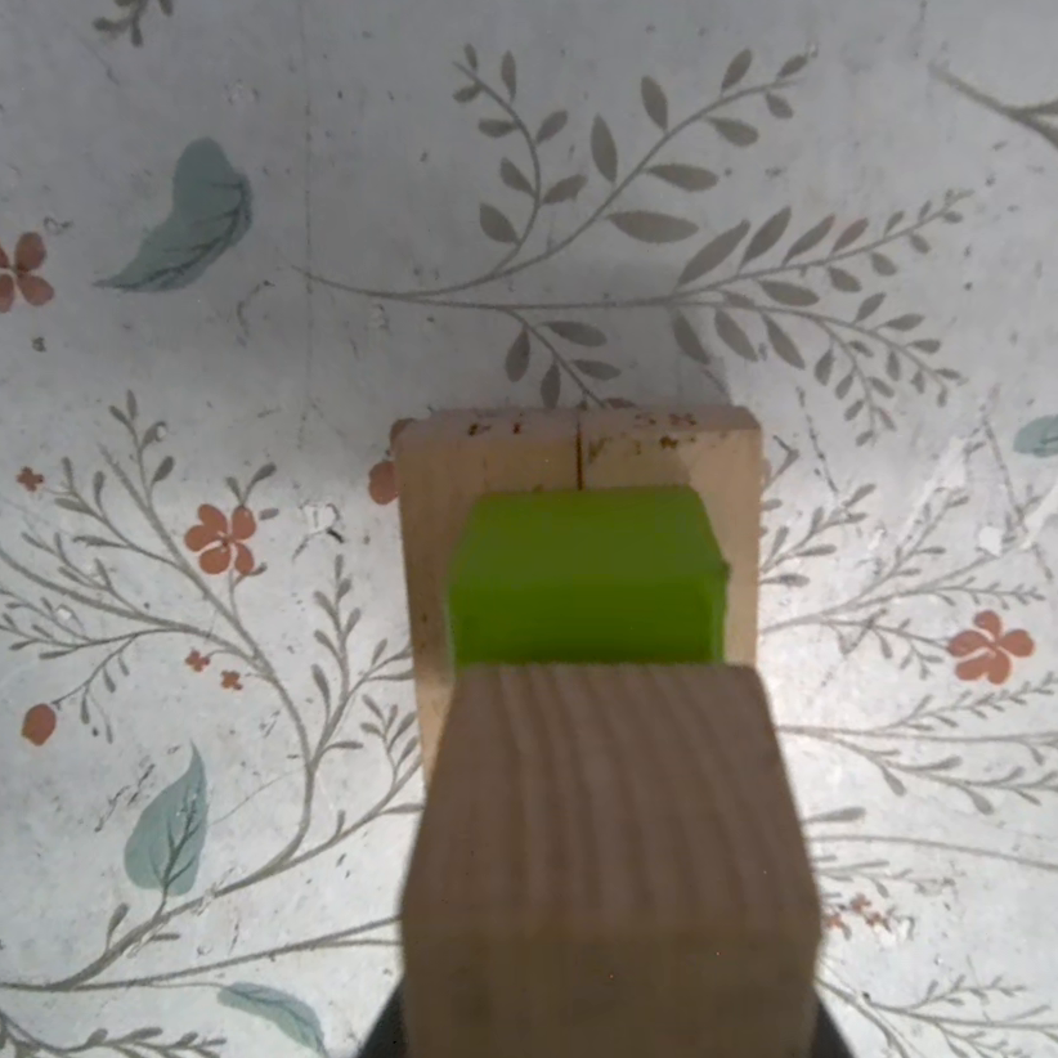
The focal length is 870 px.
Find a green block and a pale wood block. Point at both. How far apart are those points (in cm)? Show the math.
Green block: pixel (633, 590), depth: about 9.0 cm
Pale wood block: pixel (608, 922), depth: about 6.2 cm
Difference in the image plane: about 2.0 cm
Depth difference = 9.0 - 6.2 = 2.8 cm
Straight-line distance = sqrt(difference in the image plane^2 + depth difference^2) = sqrt(2.0^2 + 2.8^2) = 3.4 cm
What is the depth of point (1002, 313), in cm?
14.0
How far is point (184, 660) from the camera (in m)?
0.155
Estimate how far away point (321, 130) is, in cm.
13.1
